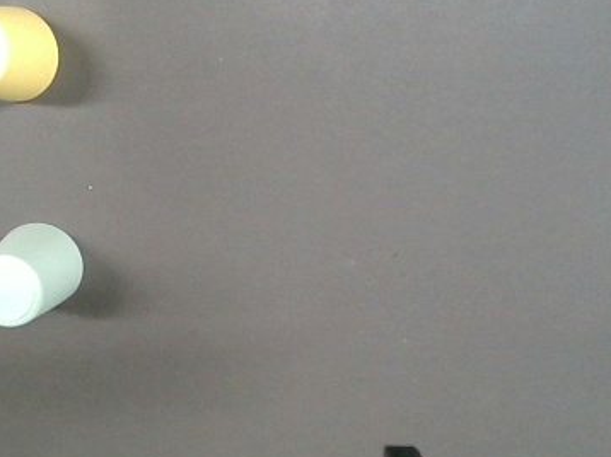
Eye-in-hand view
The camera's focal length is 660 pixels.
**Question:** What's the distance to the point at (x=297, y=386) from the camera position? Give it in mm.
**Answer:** approximately 596 mm

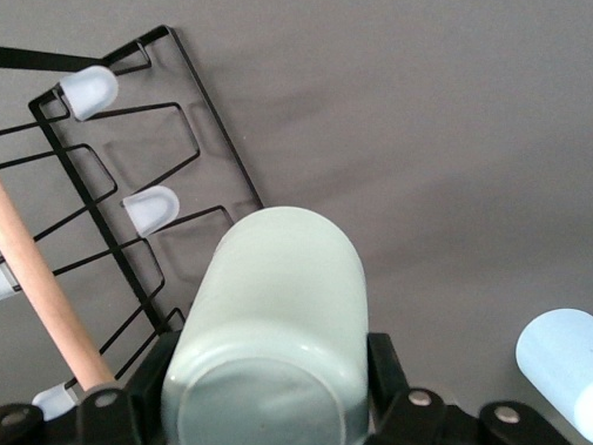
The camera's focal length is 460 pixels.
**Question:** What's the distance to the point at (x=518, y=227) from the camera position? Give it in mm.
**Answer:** approximately 366 mm

